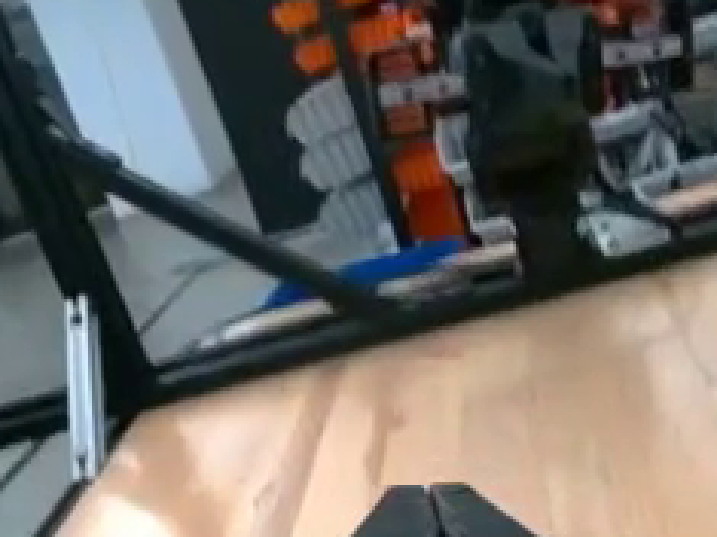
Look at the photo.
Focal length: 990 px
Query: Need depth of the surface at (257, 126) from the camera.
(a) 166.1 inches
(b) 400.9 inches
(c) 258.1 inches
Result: a
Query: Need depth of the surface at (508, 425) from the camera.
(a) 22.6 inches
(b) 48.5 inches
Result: a
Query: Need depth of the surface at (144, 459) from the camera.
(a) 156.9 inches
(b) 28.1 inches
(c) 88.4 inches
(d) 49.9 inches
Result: b
